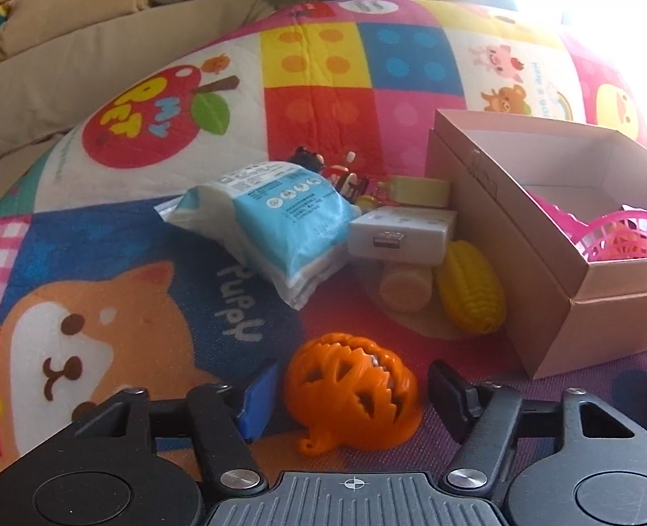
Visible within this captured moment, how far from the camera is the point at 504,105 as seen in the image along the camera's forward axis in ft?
1.179

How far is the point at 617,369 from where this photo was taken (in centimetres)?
15.4

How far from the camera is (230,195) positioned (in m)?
0.207

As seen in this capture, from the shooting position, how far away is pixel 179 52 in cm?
80.9

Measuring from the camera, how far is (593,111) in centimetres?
39.3

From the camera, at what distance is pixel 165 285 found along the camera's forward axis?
0.220 m

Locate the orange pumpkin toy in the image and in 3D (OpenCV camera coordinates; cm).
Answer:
(353, 395), at (0.9, 4.3, 12.1)

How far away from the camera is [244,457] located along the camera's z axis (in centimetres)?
6.9

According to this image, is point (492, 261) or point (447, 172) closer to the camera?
point (492, 261)

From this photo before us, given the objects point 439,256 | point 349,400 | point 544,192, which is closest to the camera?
point 349,400

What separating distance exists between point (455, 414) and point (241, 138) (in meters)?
0.265

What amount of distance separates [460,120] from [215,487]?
0.290 m

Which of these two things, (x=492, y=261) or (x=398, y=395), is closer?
(x=398, y=395)

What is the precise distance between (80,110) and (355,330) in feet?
3.285

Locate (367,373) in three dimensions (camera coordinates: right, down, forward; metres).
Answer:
(0.014, 0.036, 0.123)

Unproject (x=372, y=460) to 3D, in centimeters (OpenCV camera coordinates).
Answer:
(1.8, 7.7, 13.5)

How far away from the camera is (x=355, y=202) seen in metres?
0.261

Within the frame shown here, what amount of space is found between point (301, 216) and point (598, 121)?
0.459m
